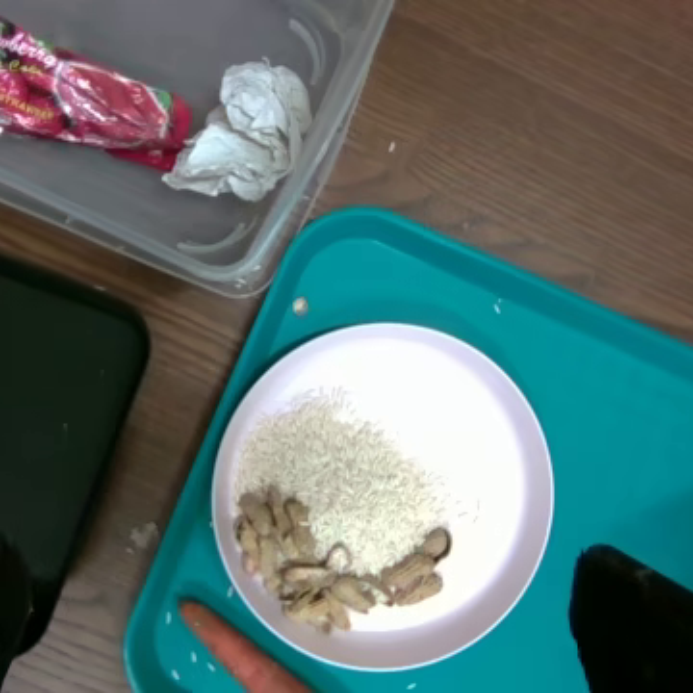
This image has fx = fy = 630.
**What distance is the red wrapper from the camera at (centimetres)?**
30.9 cm

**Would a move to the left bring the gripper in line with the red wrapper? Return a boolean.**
true

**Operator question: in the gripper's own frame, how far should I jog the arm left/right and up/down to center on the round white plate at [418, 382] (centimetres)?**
6.6 cm to the right, 10.0 cm down

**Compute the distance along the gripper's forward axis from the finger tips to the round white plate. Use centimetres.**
23.8 cm

